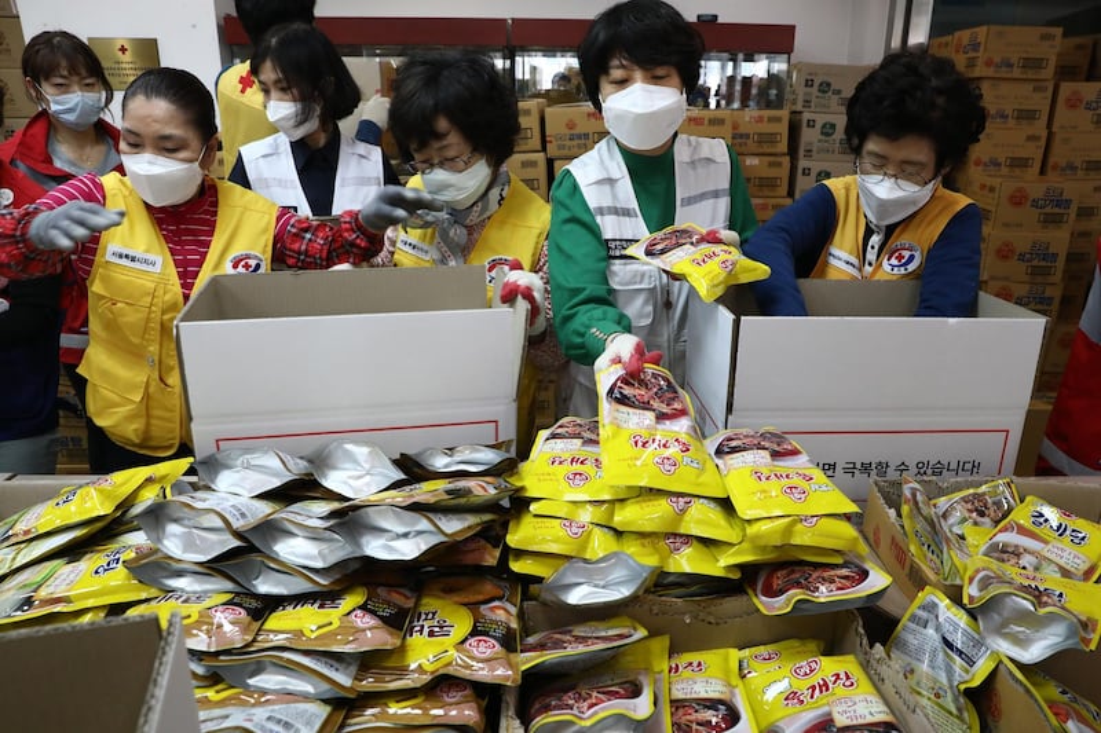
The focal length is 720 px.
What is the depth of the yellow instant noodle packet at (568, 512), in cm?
95.5
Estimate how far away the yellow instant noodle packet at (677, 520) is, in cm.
92.6
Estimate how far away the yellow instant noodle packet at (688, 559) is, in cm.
92.2
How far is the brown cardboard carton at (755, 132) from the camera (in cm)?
439.5
